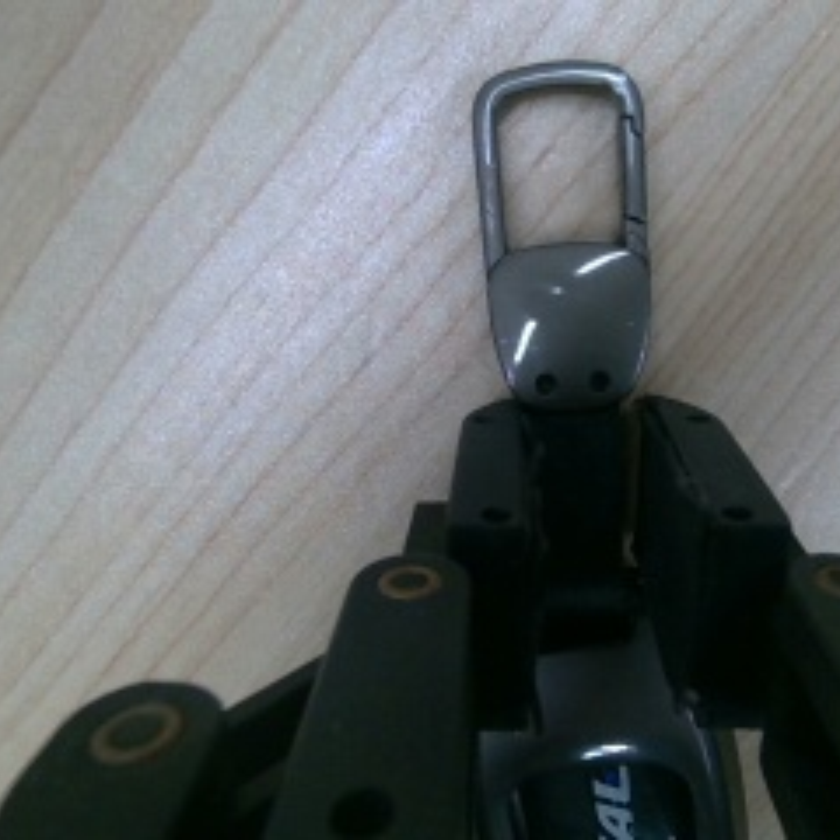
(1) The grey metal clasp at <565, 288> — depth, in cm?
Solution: approx. 8.3 cm
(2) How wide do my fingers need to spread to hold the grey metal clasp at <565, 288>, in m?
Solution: approx. 0.020 m
